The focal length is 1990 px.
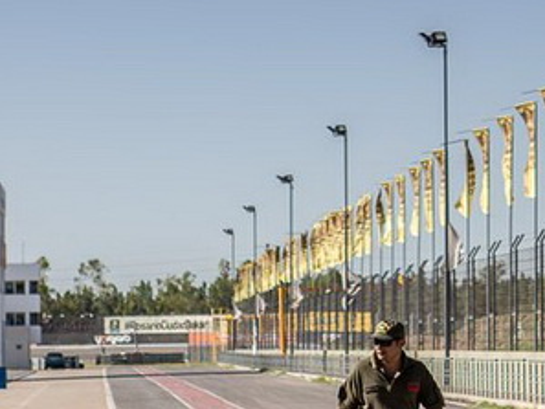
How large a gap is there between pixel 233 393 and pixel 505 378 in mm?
18235

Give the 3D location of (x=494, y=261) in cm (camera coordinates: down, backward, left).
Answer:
(183, -6367, -711)

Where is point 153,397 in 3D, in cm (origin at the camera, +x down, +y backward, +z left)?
(623, -6519, 383)

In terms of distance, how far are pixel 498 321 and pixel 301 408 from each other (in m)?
16.2

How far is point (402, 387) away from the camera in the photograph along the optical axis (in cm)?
1328

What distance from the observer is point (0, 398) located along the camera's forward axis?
67.0 meters

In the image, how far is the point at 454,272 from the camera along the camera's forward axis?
6853 cm

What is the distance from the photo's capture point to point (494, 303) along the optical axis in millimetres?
65499

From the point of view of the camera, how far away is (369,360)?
13.7m

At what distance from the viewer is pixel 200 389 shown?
73689 mm

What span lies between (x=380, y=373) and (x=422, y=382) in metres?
0.30

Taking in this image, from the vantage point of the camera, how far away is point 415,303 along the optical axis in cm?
7909

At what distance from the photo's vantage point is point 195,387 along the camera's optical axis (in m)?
76.9

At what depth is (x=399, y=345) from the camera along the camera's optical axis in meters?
13.4

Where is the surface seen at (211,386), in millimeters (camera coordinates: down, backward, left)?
(7202, -79703, 2379)

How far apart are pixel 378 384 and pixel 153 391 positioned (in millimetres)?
59647
